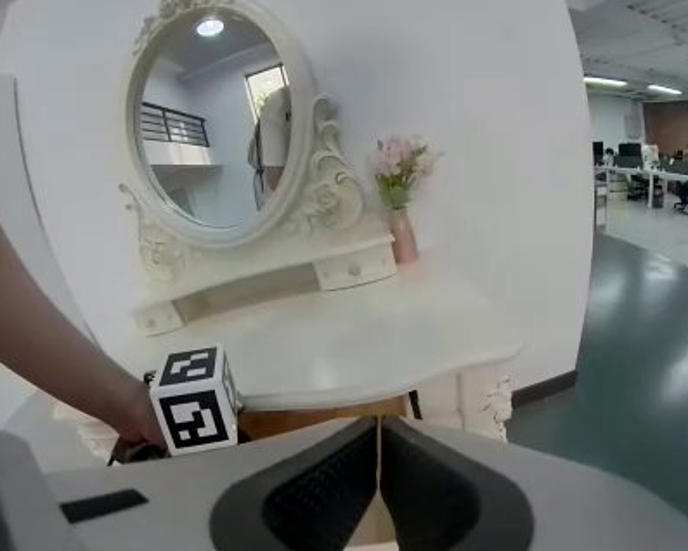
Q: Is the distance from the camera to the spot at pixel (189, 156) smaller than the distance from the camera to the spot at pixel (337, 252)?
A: No
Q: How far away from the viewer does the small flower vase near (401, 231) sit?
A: 0.59 metres
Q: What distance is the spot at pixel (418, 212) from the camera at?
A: 0.61 metres
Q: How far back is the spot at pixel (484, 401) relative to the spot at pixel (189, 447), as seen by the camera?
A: 0.12 metres
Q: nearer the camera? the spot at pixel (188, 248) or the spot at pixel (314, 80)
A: The spot at pixel (314, 80)
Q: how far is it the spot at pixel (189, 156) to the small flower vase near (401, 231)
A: 0.57 metres
